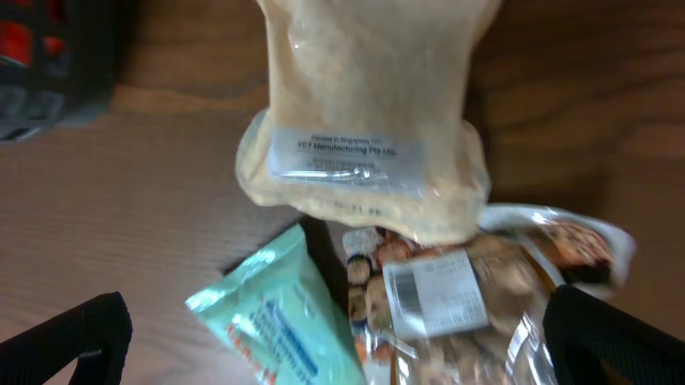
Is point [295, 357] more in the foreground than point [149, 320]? Yes
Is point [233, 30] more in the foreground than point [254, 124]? No
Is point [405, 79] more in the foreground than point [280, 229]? Yes
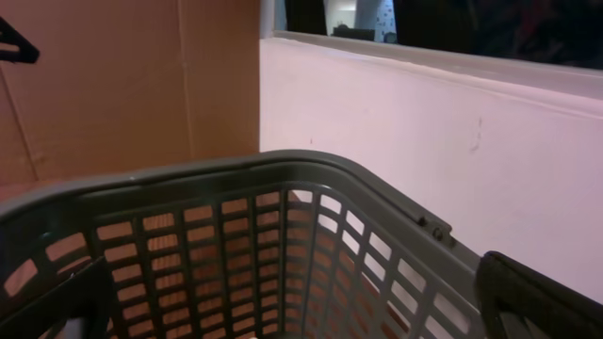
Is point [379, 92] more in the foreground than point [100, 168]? Yes
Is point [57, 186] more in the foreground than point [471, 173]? Yes
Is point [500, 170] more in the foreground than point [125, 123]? Yes
